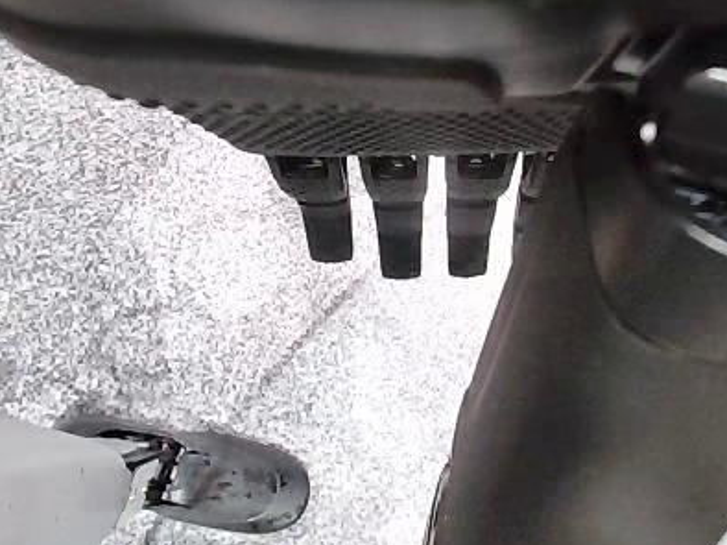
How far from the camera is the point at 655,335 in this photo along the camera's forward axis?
47 millimetres

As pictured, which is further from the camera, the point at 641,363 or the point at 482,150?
the point at 482,150

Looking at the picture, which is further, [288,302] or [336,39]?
[288,302]

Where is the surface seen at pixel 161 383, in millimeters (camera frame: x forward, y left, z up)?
(475, 163, -91)

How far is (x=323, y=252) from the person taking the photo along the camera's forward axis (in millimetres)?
210

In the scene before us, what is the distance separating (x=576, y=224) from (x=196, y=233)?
0.485 metres

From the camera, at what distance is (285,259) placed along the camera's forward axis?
51.5 centimetres

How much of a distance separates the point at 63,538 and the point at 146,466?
0.184 m

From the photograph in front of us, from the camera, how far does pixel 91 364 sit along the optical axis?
0.470 metres

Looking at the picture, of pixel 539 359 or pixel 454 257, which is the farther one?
pixel 454 257

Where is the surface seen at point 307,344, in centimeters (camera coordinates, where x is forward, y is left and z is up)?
(50.2, 4.9, -6.5)

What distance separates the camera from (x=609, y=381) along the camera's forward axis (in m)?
0.051

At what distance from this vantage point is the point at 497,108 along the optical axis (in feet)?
0.232

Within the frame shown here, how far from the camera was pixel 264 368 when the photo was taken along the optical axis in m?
0.491

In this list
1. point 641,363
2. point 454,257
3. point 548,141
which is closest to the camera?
point 641,363

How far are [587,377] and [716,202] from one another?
21mm

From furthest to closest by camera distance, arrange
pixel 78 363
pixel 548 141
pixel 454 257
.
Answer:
pixel 78 363, pixel 454 257, pixel 548 141

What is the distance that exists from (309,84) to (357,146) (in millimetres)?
37

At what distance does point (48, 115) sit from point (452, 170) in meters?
0.476

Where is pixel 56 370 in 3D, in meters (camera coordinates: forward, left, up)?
(0.465, 0.236, -0.078)

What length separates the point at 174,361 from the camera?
0.480m

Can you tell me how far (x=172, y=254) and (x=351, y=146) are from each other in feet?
1.419

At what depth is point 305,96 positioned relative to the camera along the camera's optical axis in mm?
66
